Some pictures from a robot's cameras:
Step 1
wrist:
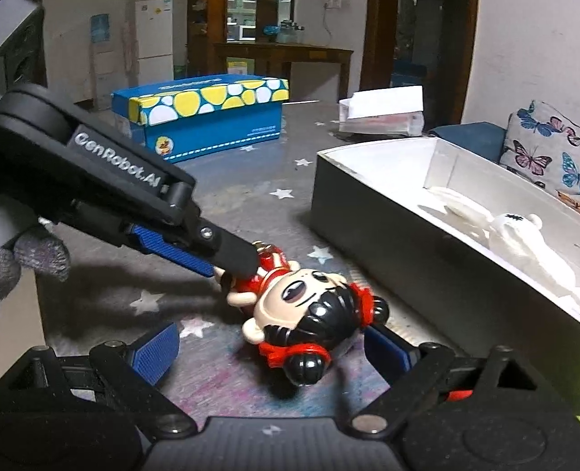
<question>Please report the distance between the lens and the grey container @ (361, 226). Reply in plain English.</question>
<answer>Along the camera's viewing axis, the grey container @ (361, 226) is 24.1 centimetres out.</answer>
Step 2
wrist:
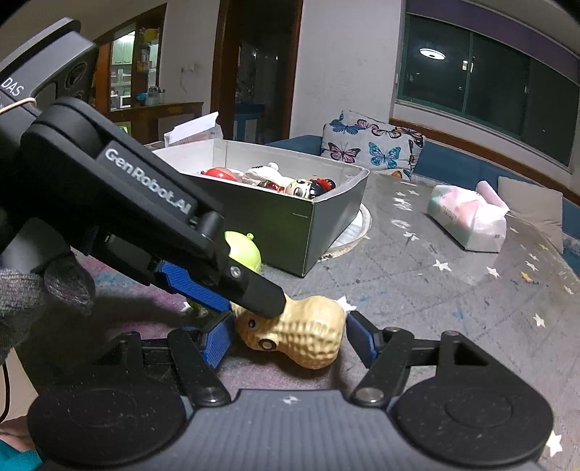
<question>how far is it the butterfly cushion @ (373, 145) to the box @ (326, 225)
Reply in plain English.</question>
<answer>The segment joining the butterfly cushion @ (373, 145) and the box @ (326, 225) has a length of 153.5 centimetres.</answer>
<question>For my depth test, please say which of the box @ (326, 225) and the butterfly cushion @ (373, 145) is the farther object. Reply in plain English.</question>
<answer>Depth comparison of the box @ (326, 225) and the butterfly cushion @ (373, 145): the farther is the butterfly cushion.</answer>
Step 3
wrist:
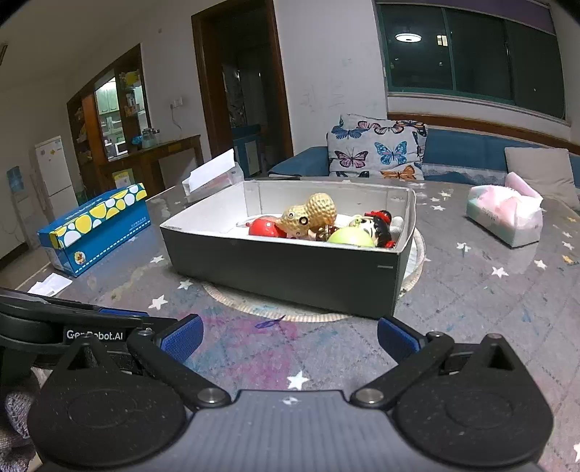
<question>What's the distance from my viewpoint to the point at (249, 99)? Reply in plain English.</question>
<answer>The point at (249, 99) appears at a camera distance of 352.5 centimetres.</answer>
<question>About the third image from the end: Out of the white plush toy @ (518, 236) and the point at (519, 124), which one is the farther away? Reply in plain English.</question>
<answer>Ranking the white plush toy @ (518, 236) and the point at (519, 124) by depth, the farther comes out as the point at (519, 124).</answer>
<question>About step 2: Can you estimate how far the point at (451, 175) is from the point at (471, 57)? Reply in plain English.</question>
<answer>The actual distance between the point at (471, 57) and the point at (451, 175) is close to 145.8 centimetres.</answer>
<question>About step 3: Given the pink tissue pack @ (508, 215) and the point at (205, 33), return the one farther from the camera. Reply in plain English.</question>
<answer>Of the pink tissue pack @ (508, 215) and the point at (205, 33), the one sitting further away is the point at (205, 33).</answer>
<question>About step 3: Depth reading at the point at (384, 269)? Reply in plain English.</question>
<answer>The distance between the camera and the point at (384, 269) comes out to 20.5 centimetres.</answer>
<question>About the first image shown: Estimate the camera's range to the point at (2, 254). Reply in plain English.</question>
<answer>The z-distance from the camera to the point at (2, 254) is 10.5 centimetres.</answer>
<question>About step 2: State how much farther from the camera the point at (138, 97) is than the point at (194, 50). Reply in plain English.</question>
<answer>The point at (138, 97) sits deeper in the scene than the point at (194, 50), by 48.7 centimetres.</answer>
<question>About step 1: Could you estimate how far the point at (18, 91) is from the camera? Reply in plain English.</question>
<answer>Measured from the camera, the point at (18, 91) is 7.8 centimetres away.</answer>
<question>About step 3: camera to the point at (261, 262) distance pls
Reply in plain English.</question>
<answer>The z-distance from the camera to the point at (261, 262) is 25.6 centimetres.</answer>
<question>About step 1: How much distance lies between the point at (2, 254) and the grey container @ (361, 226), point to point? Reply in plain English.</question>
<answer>In the real scene, the point at (2, 254) and the grey container @ (361, 226) are separated by 22.4 centimetres, point to point.</answer>
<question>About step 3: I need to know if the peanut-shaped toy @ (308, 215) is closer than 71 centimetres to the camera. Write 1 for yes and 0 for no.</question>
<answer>1</answer>
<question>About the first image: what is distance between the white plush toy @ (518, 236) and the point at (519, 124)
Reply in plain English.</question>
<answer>Measured point to point, the white plush toy @ (518, 236) and the point at (519, 124) are 153.5 centimetres apart.</answer>
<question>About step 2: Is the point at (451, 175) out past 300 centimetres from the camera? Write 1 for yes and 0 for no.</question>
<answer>0</answer>
